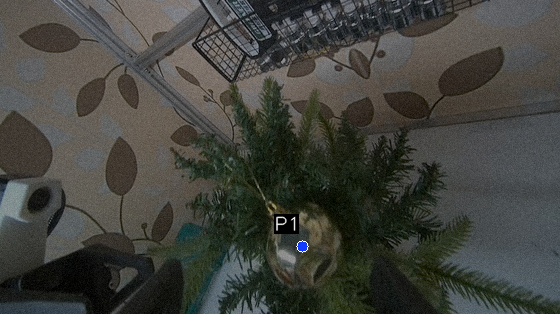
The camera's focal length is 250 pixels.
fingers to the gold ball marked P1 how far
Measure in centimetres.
Around 8.0 cm to the gold ball marked P1.
